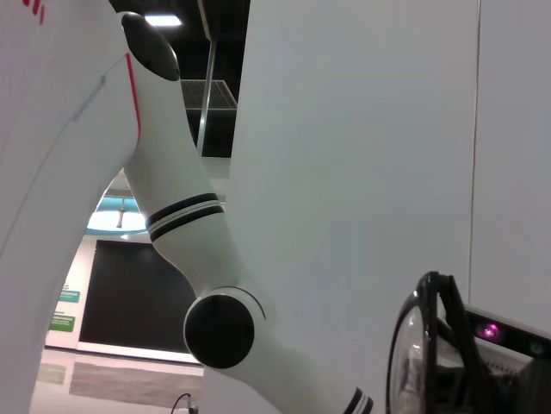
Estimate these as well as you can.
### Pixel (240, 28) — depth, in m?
3.143 m

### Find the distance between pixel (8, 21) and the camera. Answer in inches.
8.7 in

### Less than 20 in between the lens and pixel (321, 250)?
no

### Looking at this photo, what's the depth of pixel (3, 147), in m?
0.233 m

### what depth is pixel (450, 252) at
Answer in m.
0.757 m

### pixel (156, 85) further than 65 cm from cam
no

